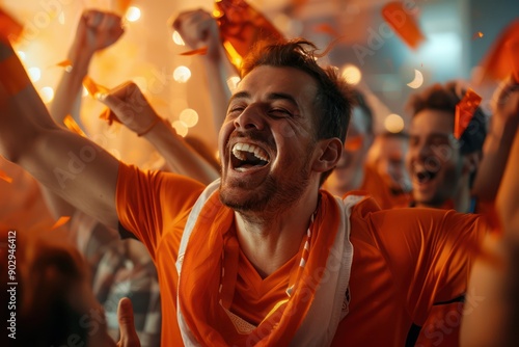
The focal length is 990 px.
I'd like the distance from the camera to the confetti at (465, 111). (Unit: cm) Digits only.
138.2

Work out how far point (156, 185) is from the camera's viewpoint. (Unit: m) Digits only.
1.242

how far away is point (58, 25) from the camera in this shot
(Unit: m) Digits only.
1.352

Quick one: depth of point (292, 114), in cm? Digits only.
116.4

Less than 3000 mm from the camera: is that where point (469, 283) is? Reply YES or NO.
YES

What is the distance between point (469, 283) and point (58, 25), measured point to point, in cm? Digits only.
64.9

